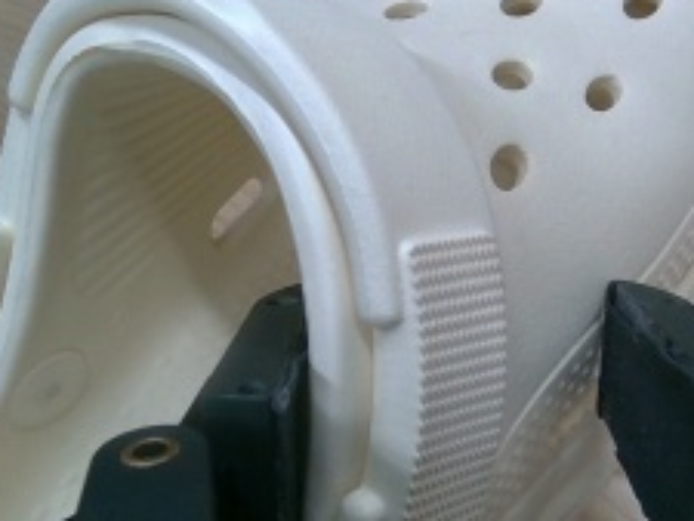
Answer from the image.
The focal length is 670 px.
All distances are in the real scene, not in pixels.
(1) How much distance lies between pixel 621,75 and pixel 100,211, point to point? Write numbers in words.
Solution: eighty-eight millimetres
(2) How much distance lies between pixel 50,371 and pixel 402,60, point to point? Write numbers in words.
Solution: ninety millimetres
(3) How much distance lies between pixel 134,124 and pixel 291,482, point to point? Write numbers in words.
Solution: sixty-six millimetres
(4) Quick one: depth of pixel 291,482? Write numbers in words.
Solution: seventy-one millimetres
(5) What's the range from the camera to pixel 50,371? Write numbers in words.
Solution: one hundred twenty-nine millimetres
